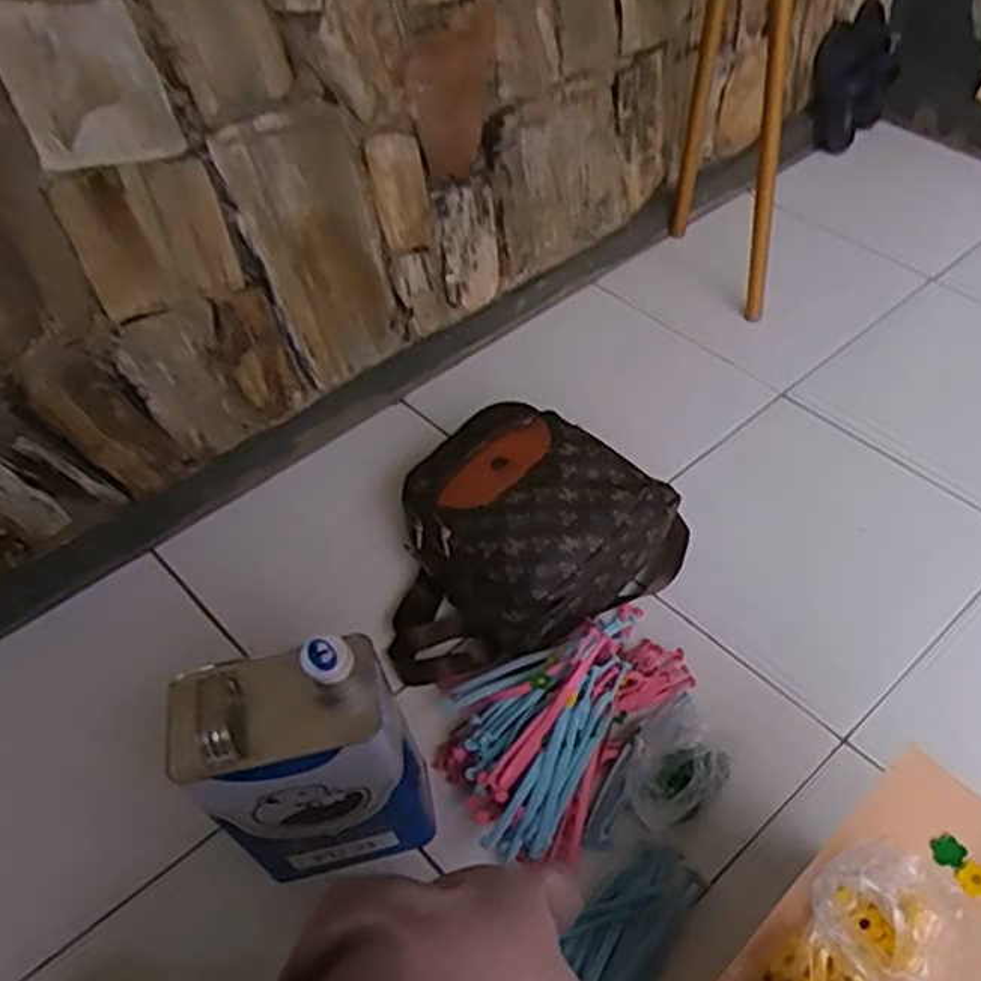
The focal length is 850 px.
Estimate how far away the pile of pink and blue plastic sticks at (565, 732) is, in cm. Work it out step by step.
Edge pixels: (464, 803), (686, 665)
True size ≈ 27.5 cm
Size in pixels = √((686 − 464)² + (803 − 665)²) = 261 px
Distance from the camera = focal length × true size / size in pixels = 850 × 27.5 / 261 = 89.6 cm
